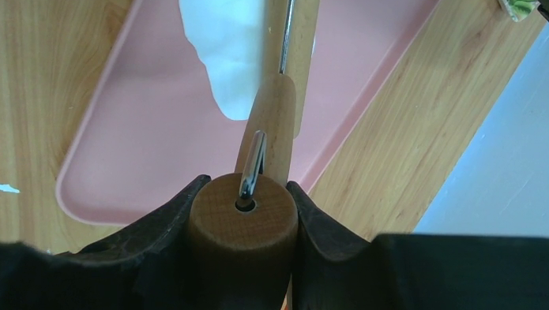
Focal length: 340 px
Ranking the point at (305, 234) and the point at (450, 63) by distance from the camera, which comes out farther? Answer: The point at (450, 63).
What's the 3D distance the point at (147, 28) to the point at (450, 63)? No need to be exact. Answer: 13 inches.
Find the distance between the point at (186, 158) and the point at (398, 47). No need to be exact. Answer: 8 inches.
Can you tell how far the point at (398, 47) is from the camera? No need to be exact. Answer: 12 inches.
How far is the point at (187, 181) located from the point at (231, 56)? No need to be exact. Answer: 4 inches.
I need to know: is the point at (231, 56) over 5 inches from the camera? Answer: Yes.
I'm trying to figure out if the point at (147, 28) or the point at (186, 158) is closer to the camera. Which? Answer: The point at (147, 28).
